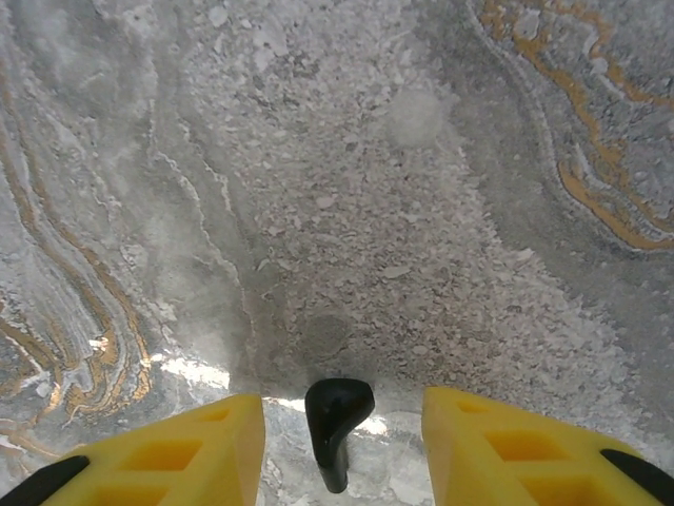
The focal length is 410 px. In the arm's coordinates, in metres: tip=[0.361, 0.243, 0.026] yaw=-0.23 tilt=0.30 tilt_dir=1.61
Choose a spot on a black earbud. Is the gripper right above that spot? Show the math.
Black earbud: at (338, 403)
Where the gripper would land: (343, 407)
Gap right in the image ~ -0.001 m
Gap up in the image ~ 0.001 m
Image right, in the arm's axes = (cos(yaw), sin(yaw)) = (cos(-0.23), sin(-0.23)) = (0.974, -0.228)
Image up, in the arm's axes = (-sin(yaw), cos(yaw)) = (0.228, 0.974)
Move = gap right * image right + gap up * image up = -0.001 * (0.974, -0.228) + 0.001 * (0.228, 0.974) = (-0.001, 0.001) m
Target = tip + move = (0.361, 0.243) + (-0.001, 0.001) = (0.360, 0.244) m
Distance to move = sqrt((-0.001)**2 + 0.001**2) = 0.001 m
Lined up (within 0.02 m)? 0.001 < 0.02, so yes
